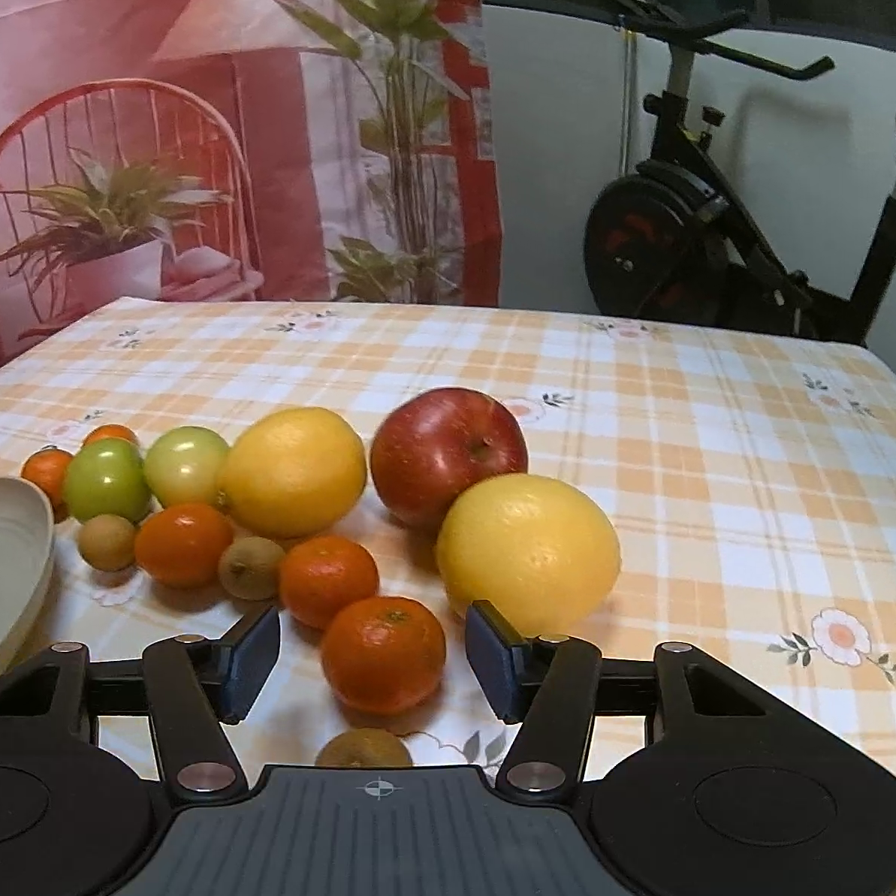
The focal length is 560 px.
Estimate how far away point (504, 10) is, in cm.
102.1
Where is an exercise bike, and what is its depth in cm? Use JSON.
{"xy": [667, 229], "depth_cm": 105.4}
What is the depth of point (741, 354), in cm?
36.6
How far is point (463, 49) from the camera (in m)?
0.779
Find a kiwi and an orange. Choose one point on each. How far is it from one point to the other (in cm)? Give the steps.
Kiwi: pixel (249, 565), depth: about 21.0 cm
Orange: pixel (383, 650), depth: about 15.6 cm
Offset in the image plane: about 5.3 cm
Depth offset = 21.0 - 15.6 = 5.4 cm
Distance = sqrt(offset in the image plane^2 + depth offset^2) = sqrt(5.3^2 + 5.4^2) = 7.6 cm
